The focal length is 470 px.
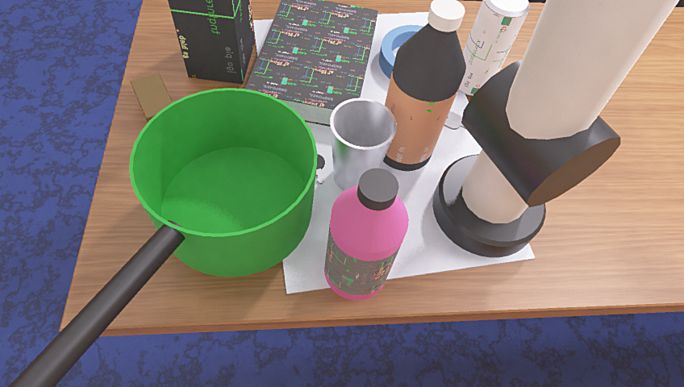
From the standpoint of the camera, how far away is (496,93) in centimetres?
39.5

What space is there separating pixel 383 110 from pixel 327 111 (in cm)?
10.4

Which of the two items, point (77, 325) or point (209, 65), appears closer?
point (77, 325)

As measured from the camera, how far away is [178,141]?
496 millimetres

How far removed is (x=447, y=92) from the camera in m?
0.45

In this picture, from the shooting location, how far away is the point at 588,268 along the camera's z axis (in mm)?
509

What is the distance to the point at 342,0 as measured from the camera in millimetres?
723

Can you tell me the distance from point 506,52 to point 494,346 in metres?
0.81

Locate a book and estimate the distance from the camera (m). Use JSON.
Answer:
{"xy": [314, 56], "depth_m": 0.601}

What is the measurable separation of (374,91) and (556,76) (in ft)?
1.08

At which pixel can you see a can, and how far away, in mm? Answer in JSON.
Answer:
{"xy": [491, 40], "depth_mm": 551}

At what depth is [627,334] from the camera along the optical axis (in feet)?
3.88

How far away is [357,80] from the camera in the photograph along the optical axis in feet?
1.92

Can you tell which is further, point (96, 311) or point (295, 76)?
point (295, 76)

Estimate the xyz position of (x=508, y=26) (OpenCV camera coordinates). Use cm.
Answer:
(19.0, -19.1, 53.1)

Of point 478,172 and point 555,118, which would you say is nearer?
point 555,118

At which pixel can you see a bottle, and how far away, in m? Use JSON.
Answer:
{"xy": [425, 86], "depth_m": 0.440}

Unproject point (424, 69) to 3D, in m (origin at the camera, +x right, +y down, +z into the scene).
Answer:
(0.077, -0.115, 0.433)

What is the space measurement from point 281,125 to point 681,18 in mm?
716

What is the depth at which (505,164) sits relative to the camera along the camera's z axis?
1.309 ft
